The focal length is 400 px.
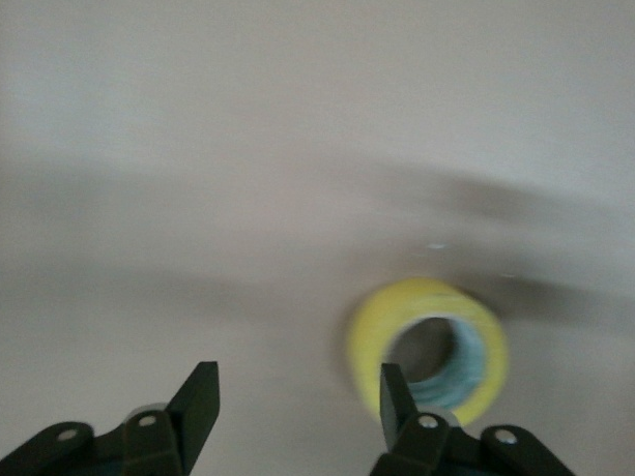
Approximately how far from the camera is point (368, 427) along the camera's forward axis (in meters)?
0.339

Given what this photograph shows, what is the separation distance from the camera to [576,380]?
1.135ft

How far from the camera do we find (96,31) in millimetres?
287

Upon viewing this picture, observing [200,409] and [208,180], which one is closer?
[200,409]

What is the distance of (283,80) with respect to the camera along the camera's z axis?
0.982ft

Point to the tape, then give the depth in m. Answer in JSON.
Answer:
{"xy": [428, 349], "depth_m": 0.323}

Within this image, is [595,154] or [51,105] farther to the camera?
[595,154]

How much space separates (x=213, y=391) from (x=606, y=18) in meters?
0.381

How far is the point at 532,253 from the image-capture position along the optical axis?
328 mm

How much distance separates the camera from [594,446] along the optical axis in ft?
1.167

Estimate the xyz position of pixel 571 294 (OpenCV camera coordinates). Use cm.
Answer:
(21.6, 4.8, 33.5)

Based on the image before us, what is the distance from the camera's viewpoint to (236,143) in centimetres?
30.3

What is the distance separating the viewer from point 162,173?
0.303 metres

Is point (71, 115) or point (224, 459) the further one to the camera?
point (224, 459)

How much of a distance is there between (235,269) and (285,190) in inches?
2.86

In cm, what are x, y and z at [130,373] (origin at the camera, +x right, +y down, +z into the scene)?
(-15.0, 10.8, 32.0)

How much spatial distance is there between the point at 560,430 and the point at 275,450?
255mm

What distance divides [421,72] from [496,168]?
96 mm
